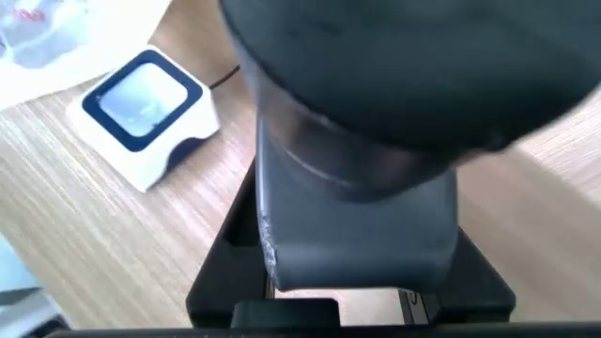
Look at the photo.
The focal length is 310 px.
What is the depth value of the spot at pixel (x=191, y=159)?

Maybe 33.0 cm.

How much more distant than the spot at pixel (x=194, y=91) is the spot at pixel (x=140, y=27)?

Something like 6.1 cm.

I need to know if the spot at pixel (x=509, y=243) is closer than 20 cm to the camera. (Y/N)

N

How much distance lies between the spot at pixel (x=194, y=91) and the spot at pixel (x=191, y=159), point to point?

Roughly 7.4 cm in a straight line.

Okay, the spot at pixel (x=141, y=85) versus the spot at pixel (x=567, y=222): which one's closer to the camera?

It's the spot at pixel (x=141, y=85).

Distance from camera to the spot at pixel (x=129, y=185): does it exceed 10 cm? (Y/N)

Y

